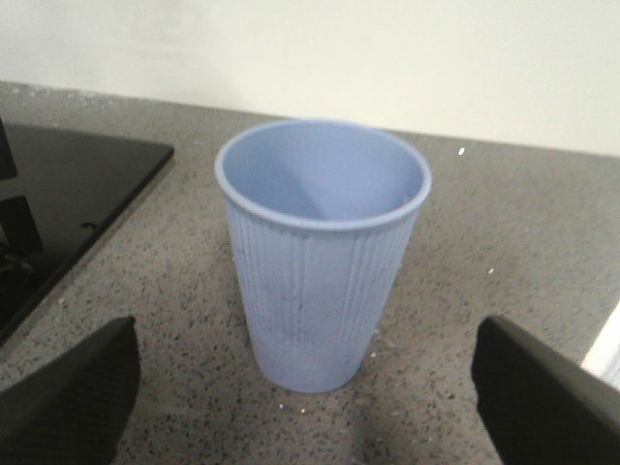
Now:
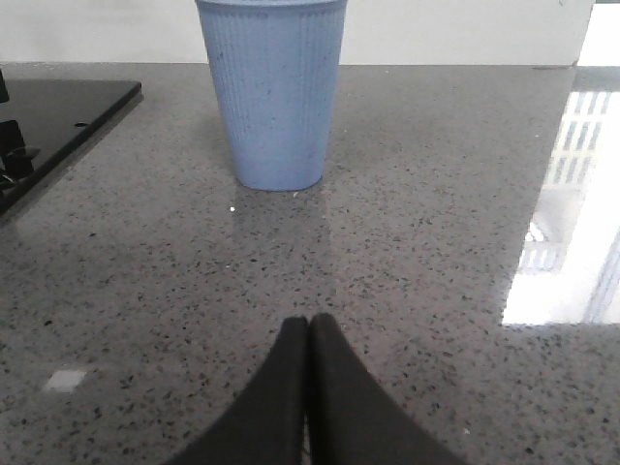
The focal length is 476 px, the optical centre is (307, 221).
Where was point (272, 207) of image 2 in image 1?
[289, 427]
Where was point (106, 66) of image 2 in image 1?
[143, 108]
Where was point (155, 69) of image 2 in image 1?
[196, 119]
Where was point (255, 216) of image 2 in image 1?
[264, 444]
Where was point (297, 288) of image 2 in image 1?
out of view
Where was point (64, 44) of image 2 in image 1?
[102, 76]
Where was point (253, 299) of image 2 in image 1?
out of view
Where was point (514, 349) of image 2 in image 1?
out of view
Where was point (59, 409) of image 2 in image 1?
out of view
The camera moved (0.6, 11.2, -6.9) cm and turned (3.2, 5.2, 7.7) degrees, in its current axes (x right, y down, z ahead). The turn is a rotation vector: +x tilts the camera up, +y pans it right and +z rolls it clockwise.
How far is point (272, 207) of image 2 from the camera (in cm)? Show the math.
Match in image 1: (289, 427)
Lens distortion: small
Without the rotation = (289, 427) rotated by (-3.2, -5.2, -7.7) degrees = (275, 464)
Disparity in y = 464 − 207 = 257 px
Pixels from centre = 464 − 221 = 243 px
Depth = (focal length × move down − pixels from centre × move ahead) / disparity = (476 × 11.2 − 243 × (-6.9)) / 257 = (5331.2 − (-1676.7)) / 257 = 7007.9 / 257 = 27.3 cm
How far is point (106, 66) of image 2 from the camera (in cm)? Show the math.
Match in image 1: (143, 108)
Lens distortion: small
Without the rotation = (143, 108) rotated by (-3.2, -5.2, -7.7) degrees = (83, 158)
Disparity in y = 158 − 66 = 92 px
Pixels from centre = 158 − 221 = -63 px
Depth = (focal length × move down − pixels from centre × move ahead) / disparity = (476 × 11.2 − (-63) × (-6.9)) / 92 = (5331.2 − 434.7) / 92 = 4896.5 / 92 = 53.2 cm
